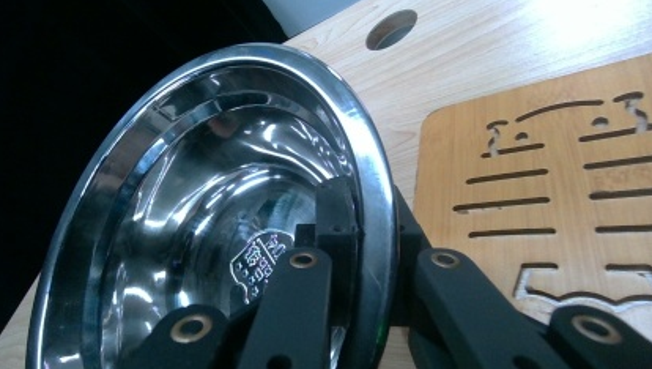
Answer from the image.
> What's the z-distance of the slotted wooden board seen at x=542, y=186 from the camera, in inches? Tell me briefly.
That's 6.1 in.
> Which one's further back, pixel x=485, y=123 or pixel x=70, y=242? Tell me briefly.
I'd go with pixel x=485, y=123.
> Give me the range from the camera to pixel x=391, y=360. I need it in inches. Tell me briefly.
Estimated at 6.0 in.
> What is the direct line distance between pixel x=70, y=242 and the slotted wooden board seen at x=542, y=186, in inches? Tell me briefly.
Best guess: 7.7 in.
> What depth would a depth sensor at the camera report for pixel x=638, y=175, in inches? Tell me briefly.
5.3 in from the camera.
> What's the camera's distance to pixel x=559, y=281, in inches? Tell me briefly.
5.2 in.
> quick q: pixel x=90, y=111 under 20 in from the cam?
No
